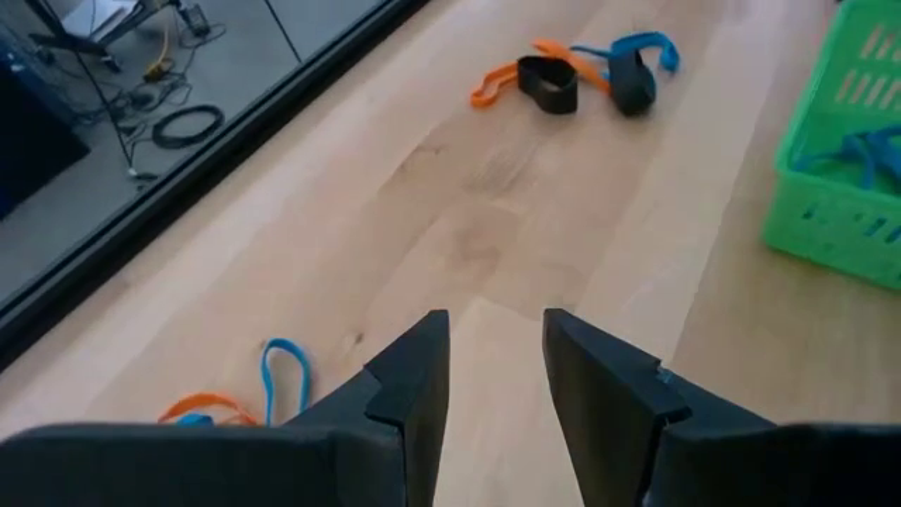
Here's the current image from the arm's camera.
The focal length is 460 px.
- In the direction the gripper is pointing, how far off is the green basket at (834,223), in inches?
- About 3.3 inches
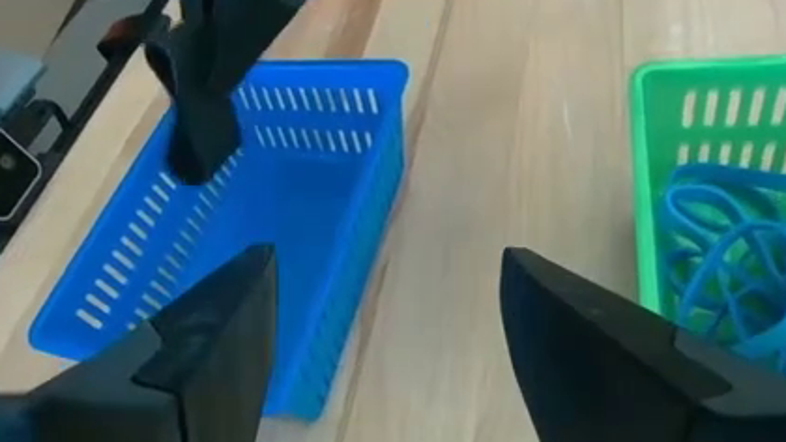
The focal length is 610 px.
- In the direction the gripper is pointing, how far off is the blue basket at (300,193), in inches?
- About 7.1 inches
